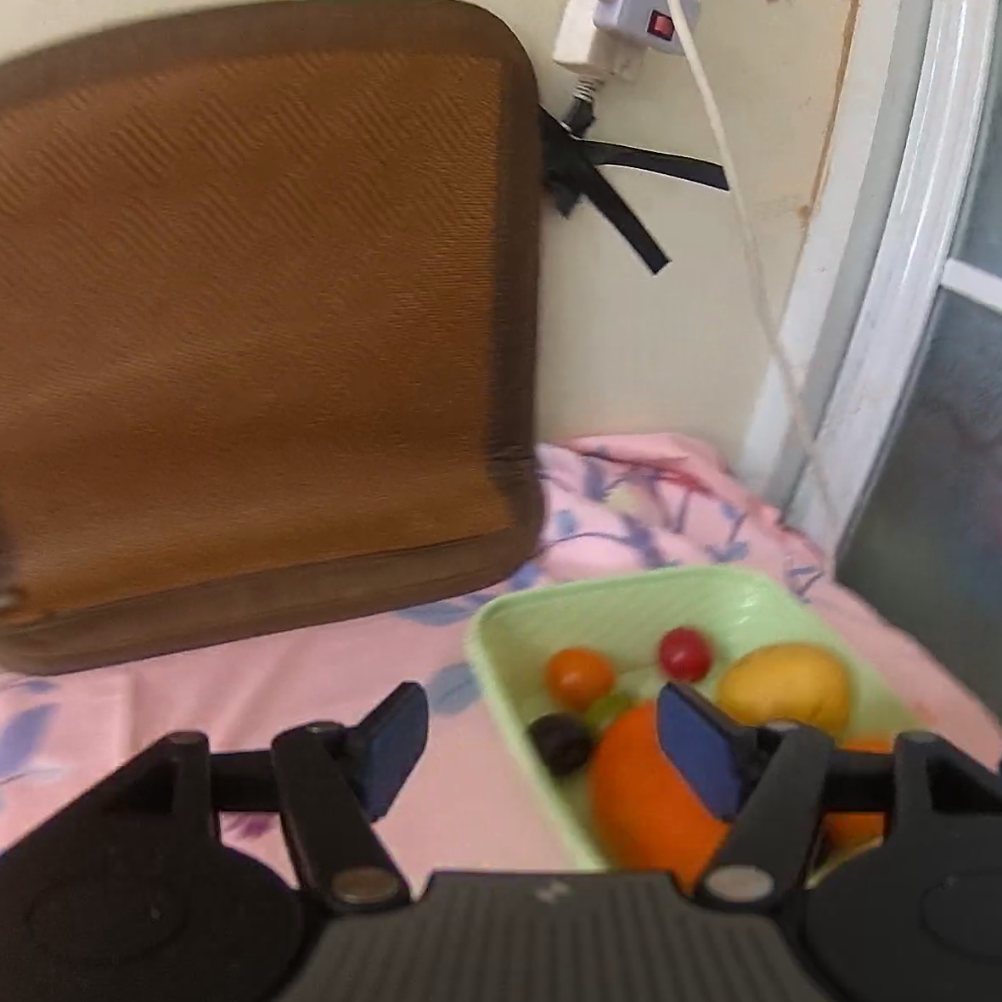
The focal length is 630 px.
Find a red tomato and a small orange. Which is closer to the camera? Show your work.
Red tomato: at (685, 652), depth ≈ 30.3 cm
Small orange: at (581, 675), depth ≈ 27.3 cm
Compare the depths: 27.3 < 30.3
Closer: small orange
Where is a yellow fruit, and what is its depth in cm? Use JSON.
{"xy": [798, 683], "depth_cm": 24.2}
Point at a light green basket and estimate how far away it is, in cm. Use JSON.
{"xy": [619, 617], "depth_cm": 30.3}
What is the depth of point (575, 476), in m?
0.439
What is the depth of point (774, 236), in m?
0.451
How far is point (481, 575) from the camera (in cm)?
37.2
